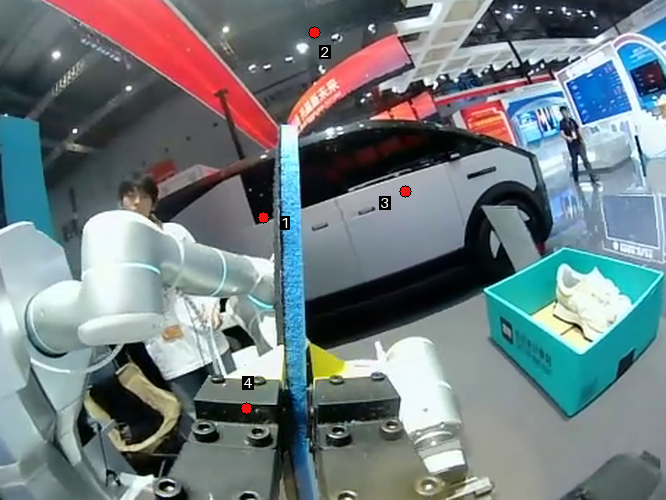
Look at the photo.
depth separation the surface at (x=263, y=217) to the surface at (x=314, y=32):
2.7 metres
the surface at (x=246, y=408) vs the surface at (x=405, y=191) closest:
the surface at (x=246, y=408)
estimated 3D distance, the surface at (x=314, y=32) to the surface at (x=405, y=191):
5.2 metres
